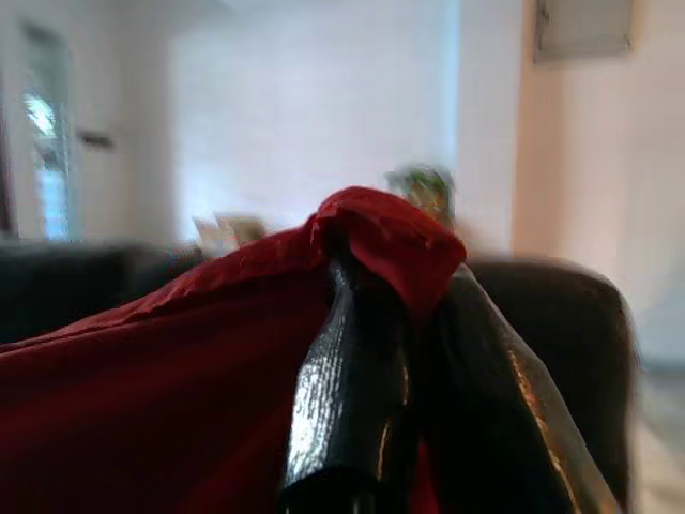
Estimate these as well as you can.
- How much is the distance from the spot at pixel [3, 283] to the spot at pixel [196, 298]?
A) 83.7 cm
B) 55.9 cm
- A
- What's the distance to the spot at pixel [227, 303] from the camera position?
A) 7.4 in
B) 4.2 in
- B
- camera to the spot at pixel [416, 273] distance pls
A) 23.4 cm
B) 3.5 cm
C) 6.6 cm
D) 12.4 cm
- C
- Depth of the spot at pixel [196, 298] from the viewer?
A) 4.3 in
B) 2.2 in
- A
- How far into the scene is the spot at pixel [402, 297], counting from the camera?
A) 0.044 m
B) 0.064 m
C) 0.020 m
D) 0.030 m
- B
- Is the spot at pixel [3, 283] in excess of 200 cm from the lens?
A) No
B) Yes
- A
